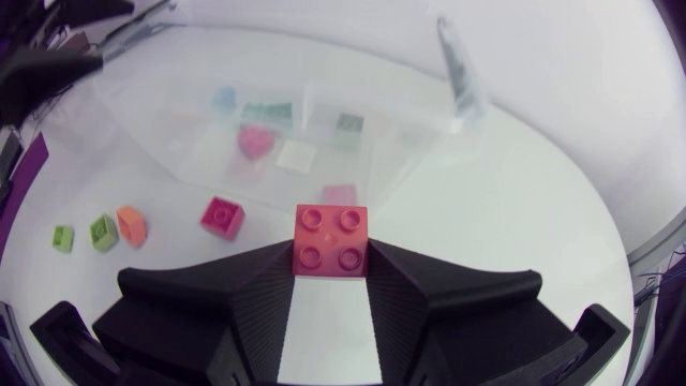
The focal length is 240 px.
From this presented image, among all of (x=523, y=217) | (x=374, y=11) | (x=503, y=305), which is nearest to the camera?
(x=503, y=305)

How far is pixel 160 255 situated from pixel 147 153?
0.525ft

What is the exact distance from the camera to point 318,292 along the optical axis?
7.84 inches

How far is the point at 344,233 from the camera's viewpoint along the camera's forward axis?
97mm

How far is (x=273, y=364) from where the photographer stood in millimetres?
64

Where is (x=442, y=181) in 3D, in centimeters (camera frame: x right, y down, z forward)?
(13.4, 0.1, 28.0)

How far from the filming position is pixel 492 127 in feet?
1.184

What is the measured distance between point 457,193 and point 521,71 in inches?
12.48

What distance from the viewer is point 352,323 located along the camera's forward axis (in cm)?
18.5

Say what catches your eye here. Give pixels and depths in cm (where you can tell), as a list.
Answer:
- clear lid (457, 65)
- pink duplo brick (331, 240): 9.6 cm
- red brick (223, 218): 21.3 cm

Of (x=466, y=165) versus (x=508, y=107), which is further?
(x=508, y=107)

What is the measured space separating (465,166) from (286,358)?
0.309 meters

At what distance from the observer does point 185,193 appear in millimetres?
241

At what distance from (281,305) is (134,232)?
216 millimetres

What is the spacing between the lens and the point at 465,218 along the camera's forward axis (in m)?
0.253

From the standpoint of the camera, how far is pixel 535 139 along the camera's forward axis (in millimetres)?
364

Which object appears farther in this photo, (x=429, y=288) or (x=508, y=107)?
(x=508, y=107)

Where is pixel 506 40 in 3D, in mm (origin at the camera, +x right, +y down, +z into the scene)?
(317, -258, 307)
